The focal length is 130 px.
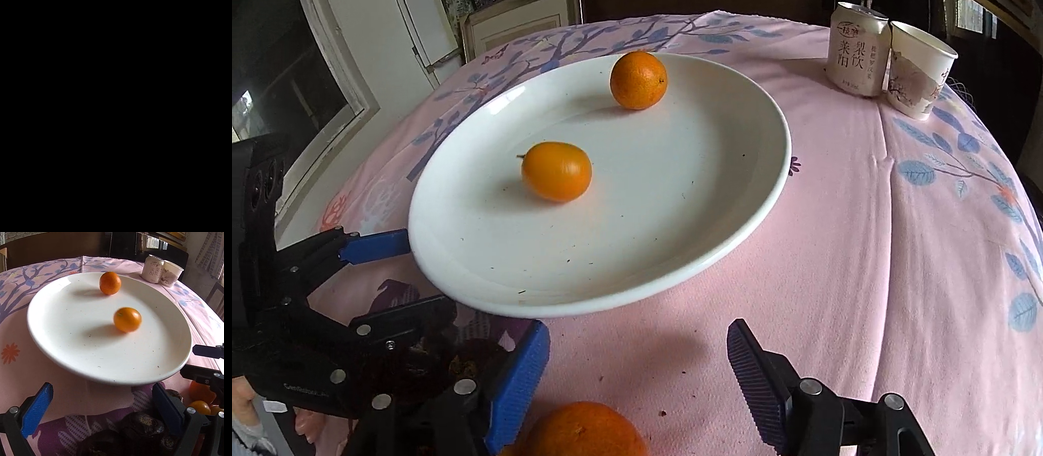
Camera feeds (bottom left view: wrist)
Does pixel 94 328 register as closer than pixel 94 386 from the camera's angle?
No

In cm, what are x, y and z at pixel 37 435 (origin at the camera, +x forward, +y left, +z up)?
(8.3, 7.1, -8.9)

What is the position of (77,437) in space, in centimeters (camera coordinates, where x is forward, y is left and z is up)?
(9.3, 3.2, -9.0)

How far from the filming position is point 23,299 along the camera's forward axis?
7.95 inches

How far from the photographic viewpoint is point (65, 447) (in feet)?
0.272

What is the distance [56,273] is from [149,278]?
0.927 ft

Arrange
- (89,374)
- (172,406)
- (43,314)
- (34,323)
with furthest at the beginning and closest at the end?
(43,314) → (34,323) → (89,374) → (172,406)

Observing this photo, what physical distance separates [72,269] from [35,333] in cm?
30.3

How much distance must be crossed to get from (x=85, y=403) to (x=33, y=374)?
0.069 metres

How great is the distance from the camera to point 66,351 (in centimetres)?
13.9

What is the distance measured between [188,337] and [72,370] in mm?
168

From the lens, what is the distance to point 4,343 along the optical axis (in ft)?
0.443

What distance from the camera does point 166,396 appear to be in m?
0.087

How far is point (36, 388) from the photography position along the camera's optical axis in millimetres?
113

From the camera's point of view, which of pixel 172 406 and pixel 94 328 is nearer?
pixel 172 406

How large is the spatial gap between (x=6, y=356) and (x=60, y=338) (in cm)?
8.3

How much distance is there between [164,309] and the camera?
226mm

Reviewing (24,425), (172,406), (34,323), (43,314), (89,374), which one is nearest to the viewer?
(24,425)

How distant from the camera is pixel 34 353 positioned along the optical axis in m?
0.137

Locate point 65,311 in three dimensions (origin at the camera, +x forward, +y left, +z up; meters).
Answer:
(0.186, 0.074, 0.053)

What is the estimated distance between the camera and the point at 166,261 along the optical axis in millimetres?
339

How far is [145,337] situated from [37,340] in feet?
0.470

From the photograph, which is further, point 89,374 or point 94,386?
point 94,386
